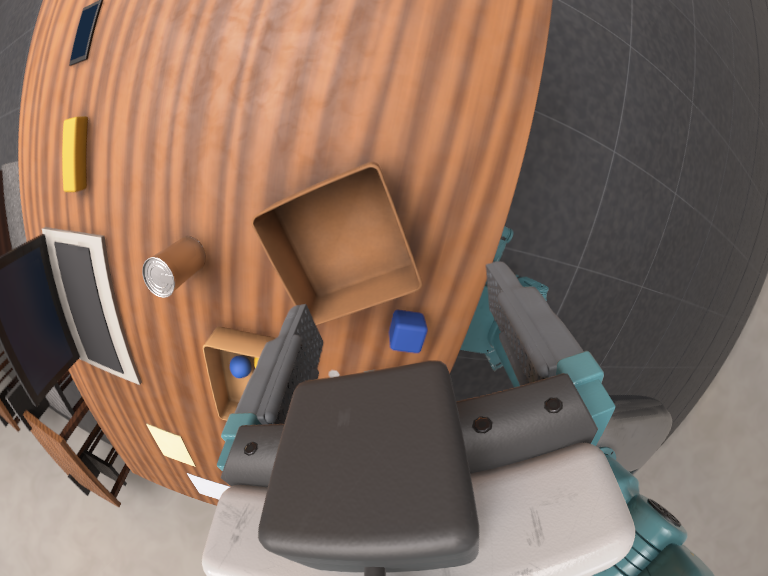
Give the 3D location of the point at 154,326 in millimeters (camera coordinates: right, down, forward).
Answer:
(-463, 78, 481)

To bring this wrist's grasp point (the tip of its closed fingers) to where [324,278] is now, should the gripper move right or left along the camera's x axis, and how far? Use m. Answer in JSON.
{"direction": "left", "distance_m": 0.097}

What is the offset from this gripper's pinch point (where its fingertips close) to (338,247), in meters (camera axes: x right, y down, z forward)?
(-0.073, -0.067, 0.265)

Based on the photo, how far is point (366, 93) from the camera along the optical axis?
332 mm

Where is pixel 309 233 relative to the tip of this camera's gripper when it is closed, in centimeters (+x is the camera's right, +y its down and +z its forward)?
(-11.3, -8.7, 25.4)

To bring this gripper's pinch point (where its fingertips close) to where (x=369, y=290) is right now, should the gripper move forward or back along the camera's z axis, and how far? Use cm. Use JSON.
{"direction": "forward", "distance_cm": 25.2}

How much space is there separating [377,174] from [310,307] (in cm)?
20.4

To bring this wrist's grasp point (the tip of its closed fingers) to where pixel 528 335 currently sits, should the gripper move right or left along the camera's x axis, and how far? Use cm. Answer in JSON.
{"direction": "right", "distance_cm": 4.2}

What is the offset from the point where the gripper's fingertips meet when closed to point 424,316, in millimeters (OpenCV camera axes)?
(57, 36, 324)

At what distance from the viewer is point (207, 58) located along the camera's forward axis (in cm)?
28.7

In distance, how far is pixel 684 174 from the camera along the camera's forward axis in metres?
1.015

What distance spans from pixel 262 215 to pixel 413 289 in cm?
21.0

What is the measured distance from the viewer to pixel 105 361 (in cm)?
50.7

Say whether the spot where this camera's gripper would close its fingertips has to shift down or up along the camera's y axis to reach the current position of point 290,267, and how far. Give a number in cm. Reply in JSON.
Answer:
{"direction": "up", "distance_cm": 3.7}

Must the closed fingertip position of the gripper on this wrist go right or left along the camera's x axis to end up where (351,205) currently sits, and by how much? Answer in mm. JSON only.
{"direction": "left", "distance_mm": 52}

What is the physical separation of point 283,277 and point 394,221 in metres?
0.167

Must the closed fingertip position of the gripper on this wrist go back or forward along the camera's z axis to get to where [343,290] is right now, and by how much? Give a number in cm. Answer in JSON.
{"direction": "forward", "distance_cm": 28.5}

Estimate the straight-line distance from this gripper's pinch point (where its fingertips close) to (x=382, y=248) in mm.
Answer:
276

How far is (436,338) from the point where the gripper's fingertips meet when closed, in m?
0.362

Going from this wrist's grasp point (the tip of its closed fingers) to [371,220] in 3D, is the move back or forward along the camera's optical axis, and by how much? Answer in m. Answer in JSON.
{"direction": "forward", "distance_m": 0.249}
